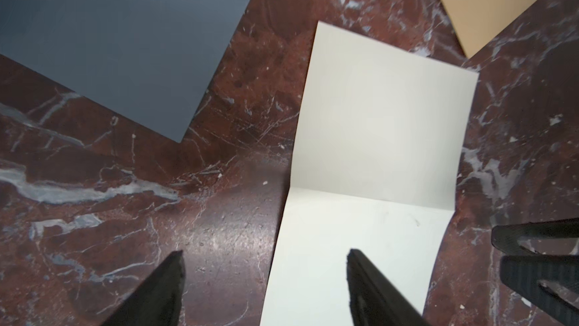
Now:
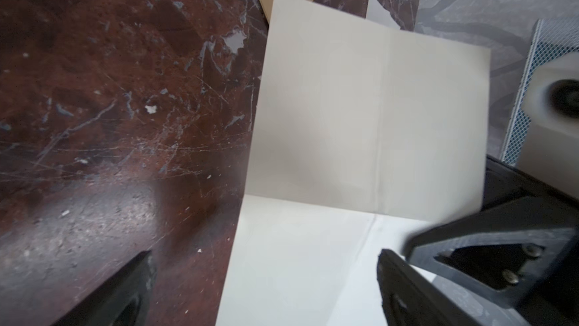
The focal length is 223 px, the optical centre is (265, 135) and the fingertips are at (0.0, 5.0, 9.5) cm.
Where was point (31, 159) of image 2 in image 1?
[256, 137]
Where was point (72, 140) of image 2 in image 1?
[279, 129]
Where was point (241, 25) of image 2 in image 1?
[425, 42]
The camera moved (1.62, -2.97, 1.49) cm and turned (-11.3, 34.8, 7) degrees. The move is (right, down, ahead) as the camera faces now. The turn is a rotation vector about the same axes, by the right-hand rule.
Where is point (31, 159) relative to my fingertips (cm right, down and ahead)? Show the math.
In image 1: (256, 137)
Lens distortion: small
Corrected for the turn = (256, 137) rotated by (11.3, -34.8, -7) degrees = (91, 97)
Parallax in y = 97 - 159 = -62 px
Pixels from centre = 97 - 135 = -38 px
Depth = (focal length · move down - pixels from centre · move ahead) / parallax = (223 · (-2.97) - (-38) · 1.49) / (-62) = (-662.31 - (-56.62)) / (-62) = -605.69 / (-62) = 9.8 cm
Right of the camera = (x - centre x) · depth / focal length = (31 - 265) · 9.8 / 223 = -10.3 cm
Down from the camera = (y - centre y) · depth / focal length = (159 - 135) · 9.8 / 223 = 1.1 cm
Offset = (right, down, depth) - fingertips = (-10.3, 1.1, 9.8) - (0.0, 5.0, 9.5) = (-10.3, -3.9, 0.3) cm
Between the fingers? no
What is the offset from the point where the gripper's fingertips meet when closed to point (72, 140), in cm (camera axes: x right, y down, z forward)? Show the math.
In image 1: (279, 129)
Lens distortion: small
Corrected for the turn = (279, 129) rotated by (11.3, -34.8, -7) degrees = (124, 85)
Parallax in y = 85 - 140 = -55 px
Pixels from centre = 85 - 135 = -50 px
Depth = (focal length · move down - pixels from centre · move ahead) / parallax = (223 · (-2.97) - (-50) · 1.49) / (-55) = (-662.31 - (-74.5)) / (-55) = -587.81 / (-55) = 10.7 cm
Right of the camera = (x - centre x) · depth / focal length = (72 - 265) · 10.7 / 223 = -9.3 cm
Down from the camera = (y - centre y) · depth / focal length = (140 - 135) · 10.7 / 223 = 0.2 cm
Offset = (right, down, depth) - fingertips = (-9.3, 0.2, 10.7) - (0.0, 5.0, 9.5) = (-9.3, -4.8, 1.2) cm
Between the fingers? no
